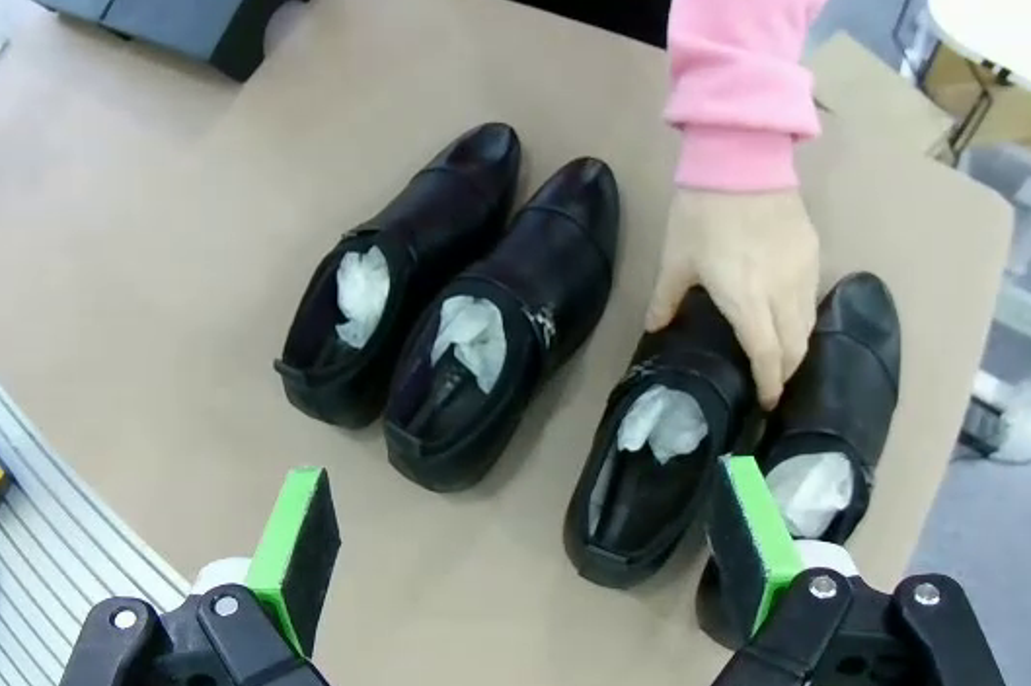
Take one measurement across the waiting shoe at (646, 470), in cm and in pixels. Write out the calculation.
Actual span ≈ 17.0 cm
Endpoints: (590, 580), (724, 318)
Span in the image = √((724 − 590)² + (580 − 318)²) = 294 px
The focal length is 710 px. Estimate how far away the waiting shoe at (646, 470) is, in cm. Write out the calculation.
Distance from the camera = focal length × actual span ÷ span in the image = 710 × 17.0 ÷ 294 = 41.1 cm
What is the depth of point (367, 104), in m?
0.64
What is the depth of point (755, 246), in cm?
38.5
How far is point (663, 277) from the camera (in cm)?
41.3
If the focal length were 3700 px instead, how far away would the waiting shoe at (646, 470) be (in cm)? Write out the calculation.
Distance from the camera = focal length × actual span ÷ span in the image = 3700 × 17.0 ÷ 294 = 213.9 cm
